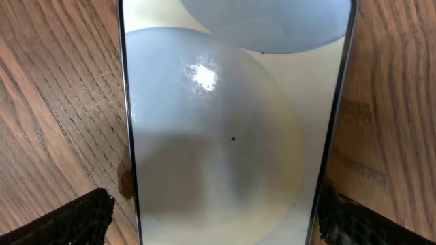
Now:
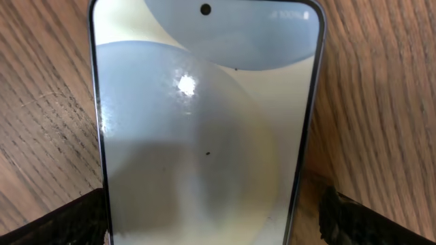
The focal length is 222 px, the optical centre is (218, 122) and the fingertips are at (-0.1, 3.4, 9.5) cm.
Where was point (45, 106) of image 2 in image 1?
[104, 86]
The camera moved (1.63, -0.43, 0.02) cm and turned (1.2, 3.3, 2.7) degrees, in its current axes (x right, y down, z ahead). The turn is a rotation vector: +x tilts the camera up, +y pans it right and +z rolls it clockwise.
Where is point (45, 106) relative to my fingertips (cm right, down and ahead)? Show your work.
Same point in image 1: (104, 86)
Lens distortion: small
Corrected for the turn = (104, 86) rotated by (-1.2, -3.3, -2.7) degrees = (86, 96)
Disparity in x = 86 − 45 = 41 px
Pixels from centre = 86 − 218 = -132 px
Depth = (focal length × move right − pixels from centre × move ahead) / disparity = (222 × 1.63 − (-132) × 0.02) / 41 = (361.86 − (-2.64)) / 41 = 364.5 / 41 = 8.9 cm
Right of the camera = (x − centre x) × depth / focal length = (45 − 218) × 8.9 / 222 = -6.9 cm
Down from the camera = (y − centre y) × depth / focal length = (106 − 122) × 8.9 / 222 = -0.6 cm
Offset = (right, down, depth) − fingertips = (-6.9, -0.6, 8.9) − (-0.1, 3.4, 9.5) = (-6.8, -4.0, -0.6) cm
If I closed now, would that point be between the fingertips? no
